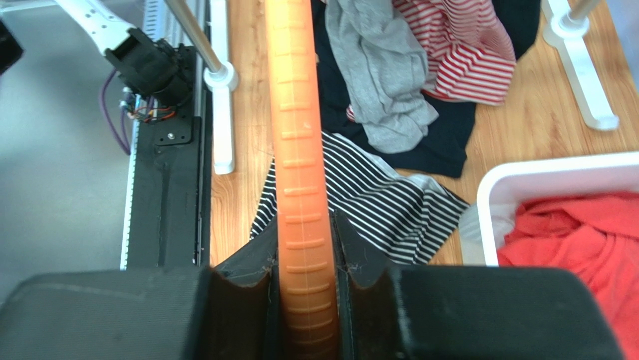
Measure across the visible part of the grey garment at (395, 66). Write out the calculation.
True size ≈ 12.1 cm
Opposite edges: (346, 83), (426, 56)
Size in pixels = sqrt((426 - 346)^2 + (83 - 56)^2) = 84 px
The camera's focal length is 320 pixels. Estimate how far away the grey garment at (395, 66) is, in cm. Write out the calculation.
Depth = focal length * true size / size in pixels = 320 * 12.1 / 84 = 46.1 cm
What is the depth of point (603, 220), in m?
0.381
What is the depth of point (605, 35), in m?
0.541
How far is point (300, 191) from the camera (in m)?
0.084
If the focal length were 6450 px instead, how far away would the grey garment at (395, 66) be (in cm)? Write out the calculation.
Depth = focal length * true size / size in pixels = 6450 * 12.1 / 84 = 929.1 cm
